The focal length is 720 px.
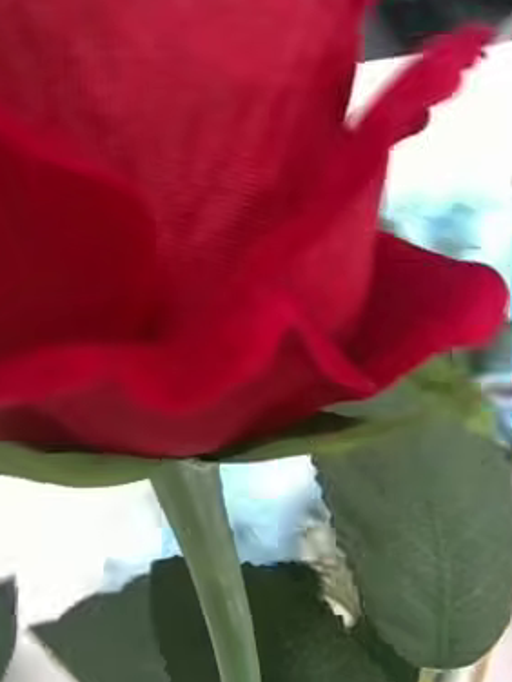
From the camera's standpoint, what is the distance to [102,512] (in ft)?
0.99

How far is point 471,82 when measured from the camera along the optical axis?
627 millimetres

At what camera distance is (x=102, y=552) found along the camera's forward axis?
295 millimetres

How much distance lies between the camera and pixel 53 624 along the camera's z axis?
0.742 feet

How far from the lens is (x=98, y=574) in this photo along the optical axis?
29.0cm

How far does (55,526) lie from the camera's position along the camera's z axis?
0.29 metres

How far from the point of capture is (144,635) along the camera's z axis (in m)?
0.22

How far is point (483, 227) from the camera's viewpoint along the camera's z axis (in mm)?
382

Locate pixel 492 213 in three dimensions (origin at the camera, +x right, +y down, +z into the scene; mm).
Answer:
(126, -68, 384)

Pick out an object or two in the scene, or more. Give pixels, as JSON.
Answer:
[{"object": "red rose stem", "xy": [227, 619]}]

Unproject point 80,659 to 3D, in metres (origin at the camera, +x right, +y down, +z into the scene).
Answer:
(-0.058, 0.106, 0.228)
